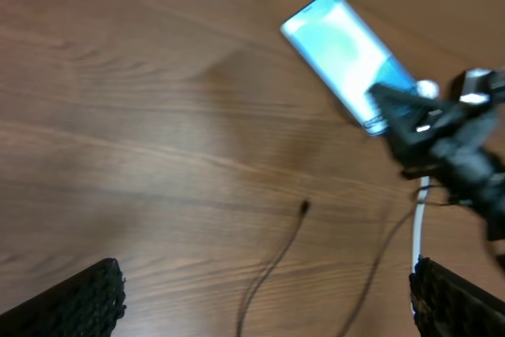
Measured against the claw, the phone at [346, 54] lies right.
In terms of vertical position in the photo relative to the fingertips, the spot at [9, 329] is further down.
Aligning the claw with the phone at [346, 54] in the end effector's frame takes 9.0 cm to the right and 4.0 cm up.
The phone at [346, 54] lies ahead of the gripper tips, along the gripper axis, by 26.7 cm.
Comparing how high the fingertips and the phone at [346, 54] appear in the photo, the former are lower.
